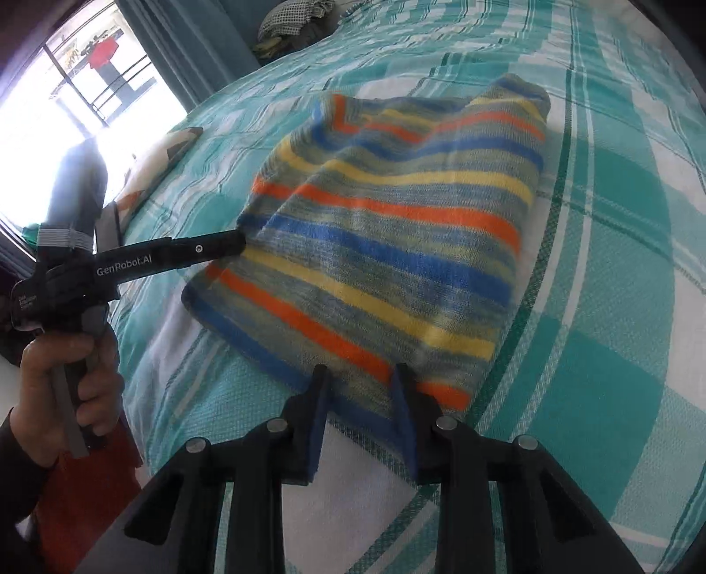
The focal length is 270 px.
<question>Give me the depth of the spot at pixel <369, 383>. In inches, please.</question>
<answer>~4.2 inches</answer>
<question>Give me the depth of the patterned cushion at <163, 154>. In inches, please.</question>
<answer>~16.9 inches</answer>
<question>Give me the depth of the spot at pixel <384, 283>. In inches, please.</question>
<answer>~4.7 inches</answer>
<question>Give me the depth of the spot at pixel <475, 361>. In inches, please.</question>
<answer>~3.7 inches</answer>
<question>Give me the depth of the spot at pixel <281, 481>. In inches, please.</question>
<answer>~2.4 inches</answer>
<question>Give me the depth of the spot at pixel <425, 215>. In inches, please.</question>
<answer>~4.8 inches</answer>
